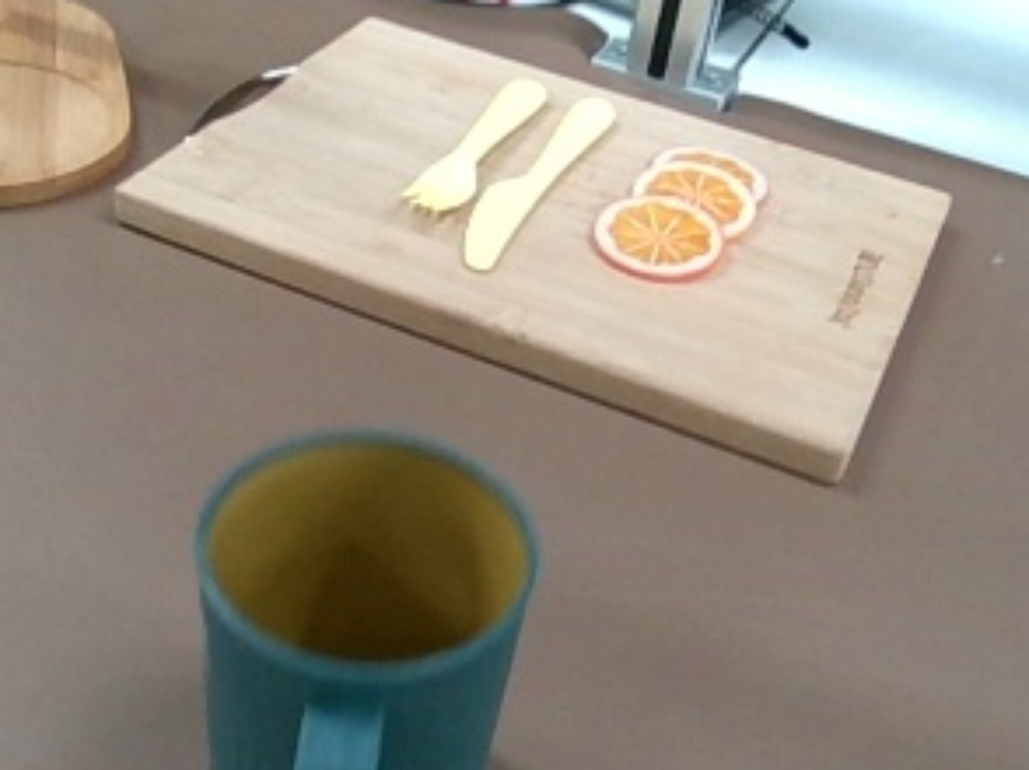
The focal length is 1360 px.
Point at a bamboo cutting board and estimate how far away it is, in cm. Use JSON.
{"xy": [761, 355], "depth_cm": 54.6}
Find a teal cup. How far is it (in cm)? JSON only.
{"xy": [369, 687], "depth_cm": 29.8}
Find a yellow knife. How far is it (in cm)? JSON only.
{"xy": [509, 197], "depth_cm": 60.9}
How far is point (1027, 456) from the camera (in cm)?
54.2
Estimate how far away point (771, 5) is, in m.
0.905
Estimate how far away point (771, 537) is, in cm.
49.0
